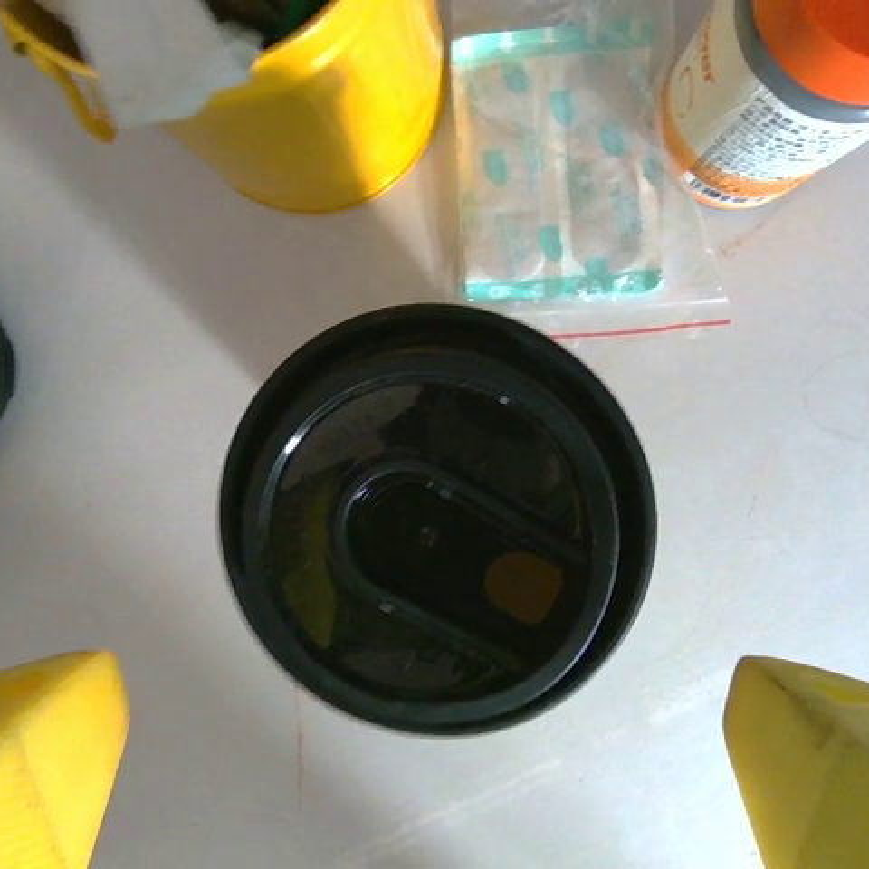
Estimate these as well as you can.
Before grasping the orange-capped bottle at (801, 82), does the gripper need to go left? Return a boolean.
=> False
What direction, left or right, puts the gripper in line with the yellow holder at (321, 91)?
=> Left.
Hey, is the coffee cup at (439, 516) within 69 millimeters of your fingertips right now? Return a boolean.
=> True
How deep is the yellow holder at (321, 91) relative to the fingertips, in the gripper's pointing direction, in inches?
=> About 4.3 inches.
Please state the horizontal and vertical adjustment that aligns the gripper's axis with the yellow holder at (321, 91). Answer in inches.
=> Left 0.9 inches / up 2.7 inches.
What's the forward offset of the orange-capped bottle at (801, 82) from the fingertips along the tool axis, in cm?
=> About 9.8 centimeters.
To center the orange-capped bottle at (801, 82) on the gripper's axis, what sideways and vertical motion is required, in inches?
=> Right 3.1 inches / up 2.8 inches.
